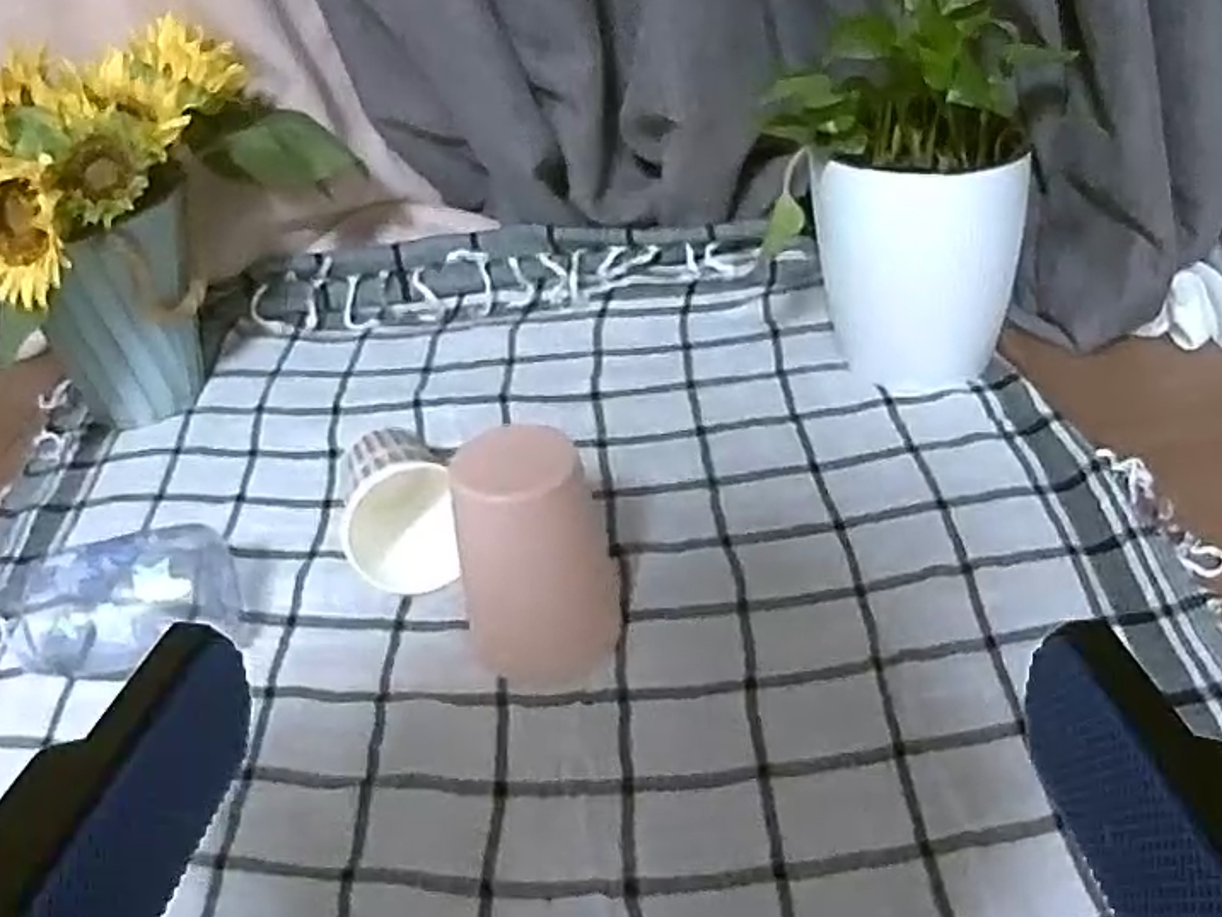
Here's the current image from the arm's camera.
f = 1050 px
Input: Does a 6 inches opening suffice to grasp the pink cup located at [538, 574] across its width?
Output: yes
Input: how wide the white pot located at [919, 251] is?
Output: approximately 4.8 inches
Input: depth of the white paper cup located at [396, 482]
Output: approximately 20.3 inches
Input: need distance the pink cup located at [538, 574] to the white pot located at [919, 251]
Output: approximately 11.8 inches
Input: For the pink cup located at [538, 574] and the sunflower pot located at [122, 320], which is farther from the camera?
Output: the sunflower pot
